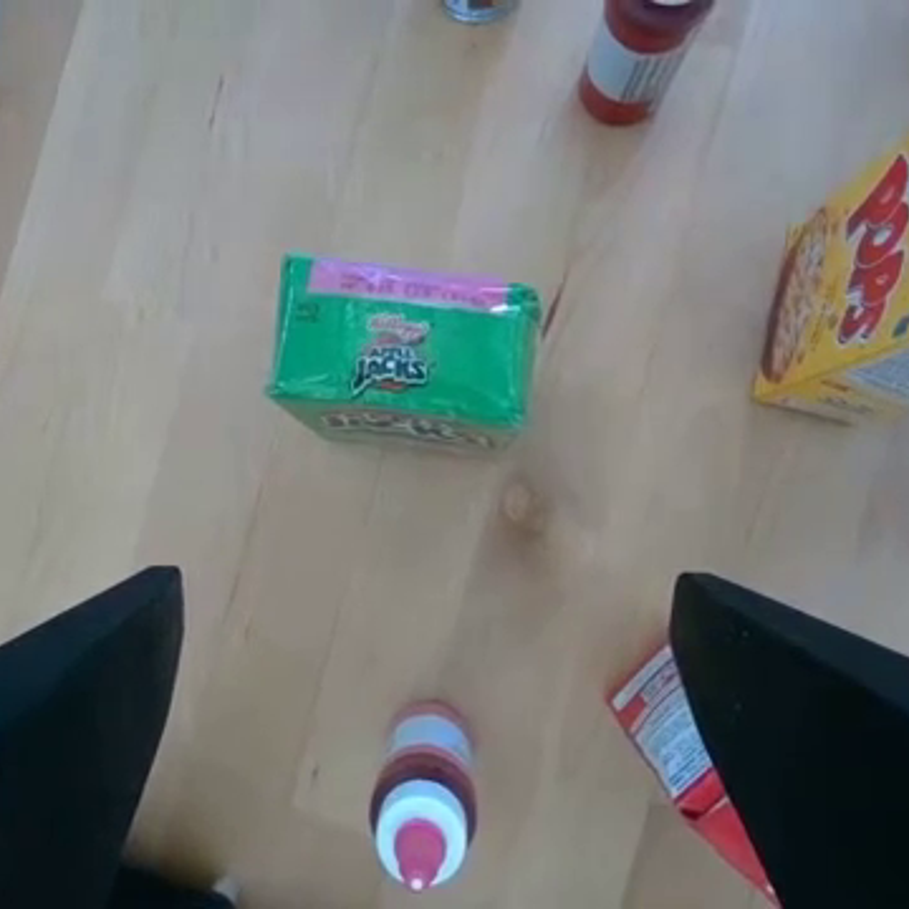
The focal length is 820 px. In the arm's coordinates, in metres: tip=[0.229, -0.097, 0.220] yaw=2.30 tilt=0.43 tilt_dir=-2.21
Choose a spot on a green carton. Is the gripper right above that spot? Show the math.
Green carton: pixel (402, 352)
Spot straight below the gripper: (429, 550)
Gap right in the picture ≈ -0.006 m
Gap up in the picture ≈ 0.056 m
Picture right, in the arm's axes = (cos(yaw), sin(yaw)) = (cos(2.30), sin(2.30)) = (-0.666, 0.746)
Picture up, in the arm's axes = (-sin(yaw), cos(yaw)) = (-0.746, -0.666)
Move = gap right × picture right + gap up × picture up = -0.006 × (-0.666, 0.746) + 0.056 × (-0.746, -0.666) = (-0.038, -0.042) m
New position = tip + move = (0.229, -0.097) + (-0.038, -0.042) = (0.191, -0.139) m
Length of the move = √((-0.038)² + (-0.042)²) = 0.057 m
Lined up (within 0.02 m)? 0.057 ≥ 0.02, so no
